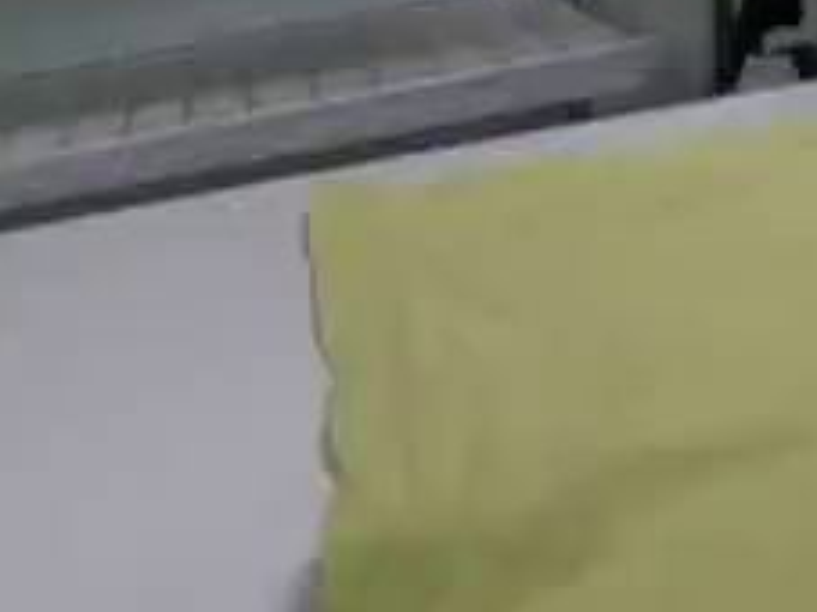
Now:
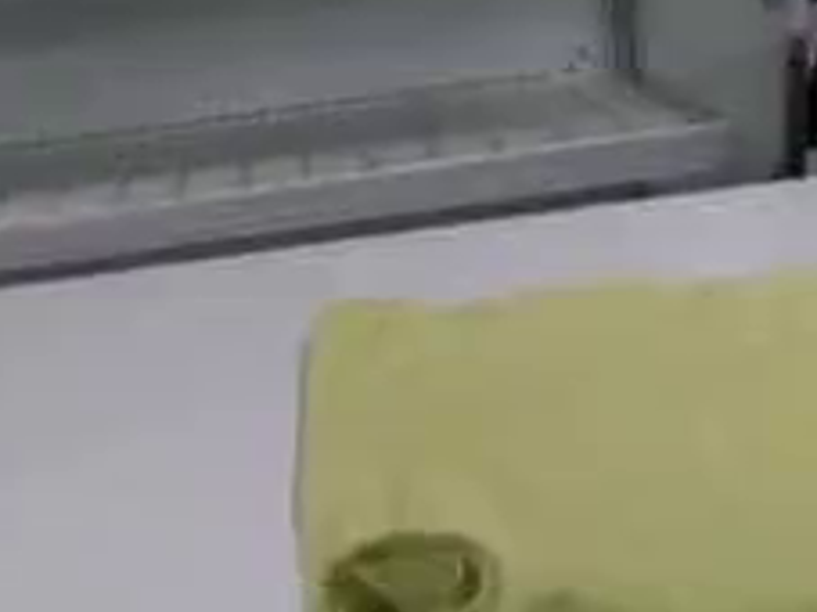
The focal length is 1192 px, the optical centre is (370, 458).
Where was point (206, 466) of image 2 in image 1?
[149, 407]
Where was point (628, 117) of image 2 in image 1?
[565, 34]
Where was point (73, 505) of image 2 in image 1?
[27, 450]
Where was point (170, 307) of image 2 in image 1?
[115, 254]
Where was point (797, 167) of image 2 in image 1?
[732, 79]
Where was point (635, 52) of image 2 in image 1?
out of view
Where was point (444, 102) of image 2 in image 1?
[386, 25]
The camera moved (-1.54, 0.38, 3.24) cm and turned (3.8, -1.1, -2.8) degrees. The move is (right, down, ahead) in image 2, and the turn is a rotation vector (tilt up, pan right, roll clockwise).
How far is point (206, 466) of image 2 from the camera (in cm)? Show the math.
Same point in image 1: (149, 407)
Lens distortion: small
Without the rotation = (149, 407) rotated by (-3.8, 1.1, 2.8) degrees = (174, 476)
Parallax in x = 174 - 206 = -32 px
Pixels from centre = 174 - 370 = -196 px
Depth = (focal length * move right - pixels from centre * move ahead) / parallax = (1192 * (-1.54) - (-196) * 3.24) / (-32) = (-1835.68 - (-635.04)) / (-32) = -1200.64 / (-32) = 37.5 cm
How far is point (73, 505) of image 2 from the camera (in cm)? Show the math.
Same point in image 1: (27, 450)
Lens distortion: small
Without the rotation = (27, 450) rotated by (-3.8, 1.1, 2.8) degrees = (50, 513)
Parallax in x = 50 - 73 = -23 px
Pixels from centre = 50 - 370 = -320 px
Depth = (focal length * move right - pixels from centre * move ahead) / parallax = (1192 * (-1.54) - (-320) * 3.24) / (-23) = (-1835.68 - (-1036.8)) / (-23) = -798.88 / (-23) = 34.7 cm
